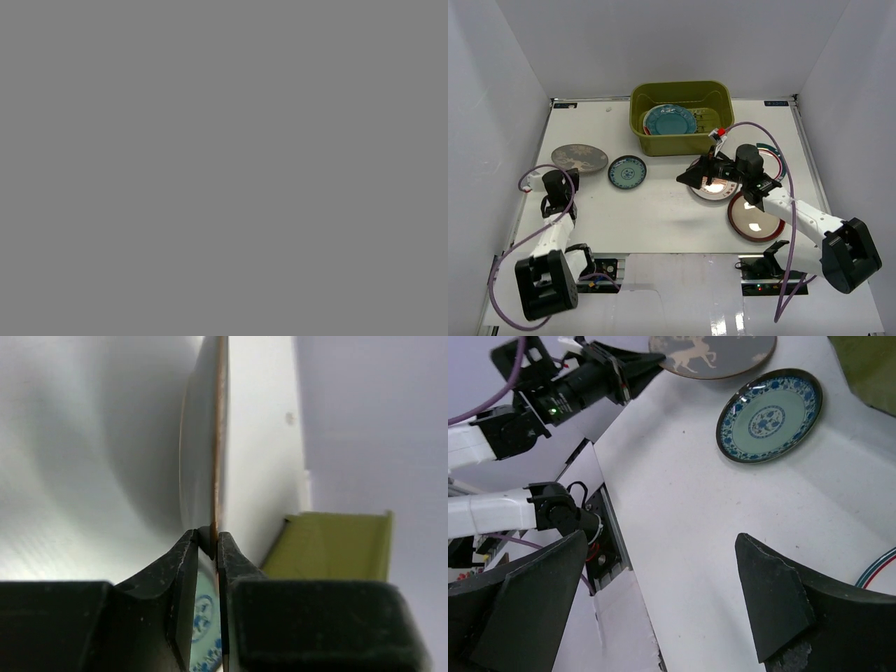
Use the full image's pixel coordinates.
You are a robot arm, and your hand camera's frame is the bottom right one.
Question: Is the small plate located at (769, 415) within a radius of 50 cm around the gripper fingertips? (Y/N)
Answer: Y

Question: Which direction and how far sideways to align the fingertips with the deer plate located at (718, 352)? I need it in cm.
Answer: Right by 8.0 cm

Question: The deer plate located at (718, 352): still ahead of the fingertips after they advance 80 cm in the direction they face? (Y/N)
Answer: N

